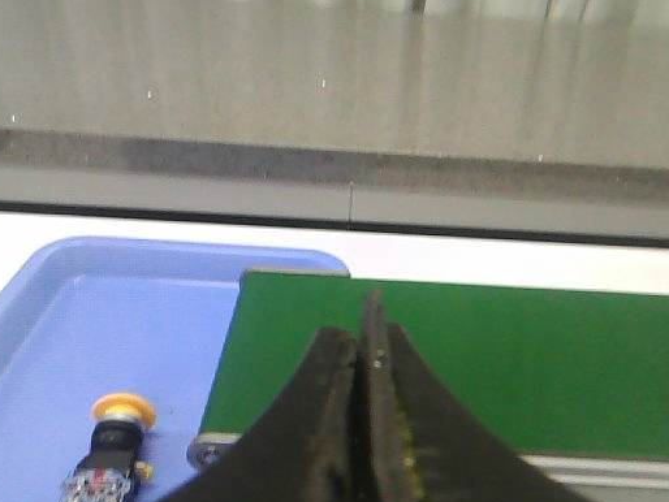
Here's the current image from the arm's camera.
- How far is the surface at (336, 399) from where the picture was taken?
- 3.6in.
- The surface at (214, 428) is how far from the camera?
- 14.0in.
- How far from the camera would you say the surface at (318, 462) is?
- 2.9in.
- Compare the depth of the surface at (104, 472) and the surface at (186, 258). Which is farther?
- The surface at (186, 258).
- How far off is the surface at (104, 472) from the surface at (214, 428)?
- 2.8in.
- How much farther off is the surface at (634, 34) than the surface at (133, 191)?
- 15.3in.
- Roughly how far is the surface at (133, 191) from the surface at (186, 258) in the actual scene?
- 5.0in.
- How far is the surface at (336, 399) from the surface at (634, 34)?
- 44.0in.
